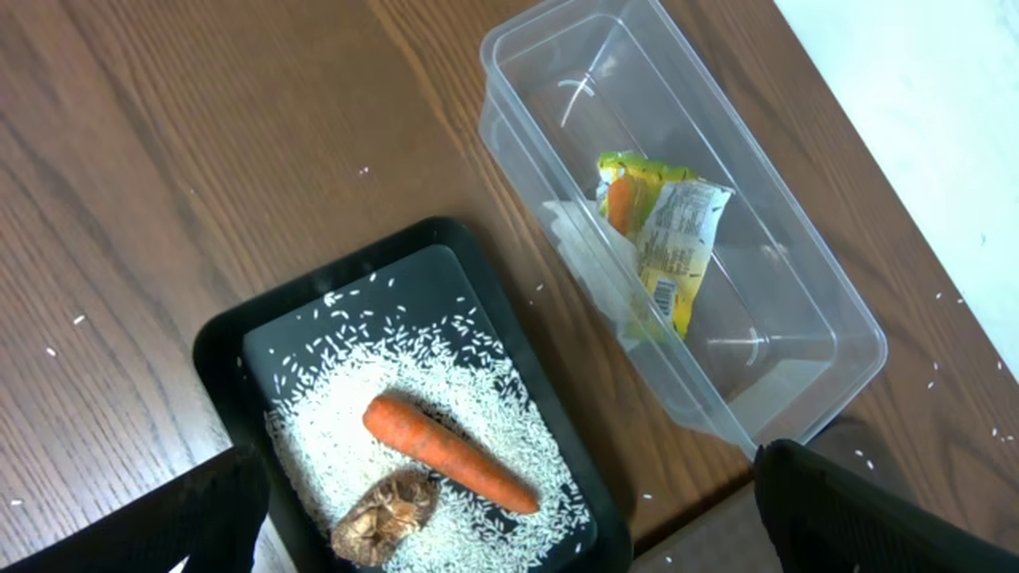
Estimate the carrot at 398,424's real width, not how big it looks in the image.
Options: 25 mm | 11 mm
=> 25 mm
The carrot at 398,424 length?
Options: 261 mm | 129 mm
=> 129 mm
